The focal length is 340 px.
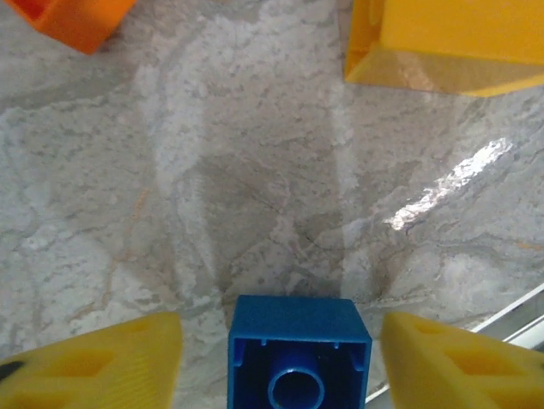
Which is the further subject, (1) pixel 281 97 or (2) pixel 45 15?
(1) pixel 281 97

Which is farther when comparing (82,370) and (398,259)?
(398,259)

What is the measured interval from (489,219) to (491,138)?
0.072ft

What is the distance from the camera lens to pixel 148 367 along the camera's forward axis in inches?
2.86

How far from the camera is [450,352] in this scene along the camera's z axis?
68mm

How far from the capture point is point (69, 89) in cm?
8.8

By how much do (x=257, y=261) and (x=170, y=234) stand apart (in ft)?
0.084

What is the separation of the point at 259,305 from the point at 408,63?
0.214ft

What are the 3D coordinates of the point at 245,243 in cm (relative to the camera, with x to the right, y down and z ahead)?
(-0.7, 1.1, 9.4)

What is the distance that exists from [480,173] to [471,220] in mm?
13

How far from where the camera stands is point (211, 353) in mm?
100

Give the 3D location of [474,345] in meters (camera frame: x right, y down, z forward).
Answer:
(0.042, 0.030, 0.069)

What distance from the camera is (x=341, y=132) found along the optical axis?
89 millimetres

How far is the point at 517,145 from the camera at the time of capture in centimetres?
8.8

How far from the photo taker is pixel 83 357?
71 mm

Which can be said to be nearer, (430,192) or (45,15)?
(45,15)

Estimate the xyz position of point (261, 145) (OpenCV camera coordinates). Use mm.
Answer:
(-3, -16, 90)

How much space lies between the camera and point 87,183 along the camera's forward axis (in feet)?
0.302

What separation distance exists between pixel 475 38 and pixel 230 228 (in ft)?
0.228

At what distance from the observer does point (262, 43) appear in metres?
0.085

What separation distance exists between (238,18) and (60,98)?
51mm
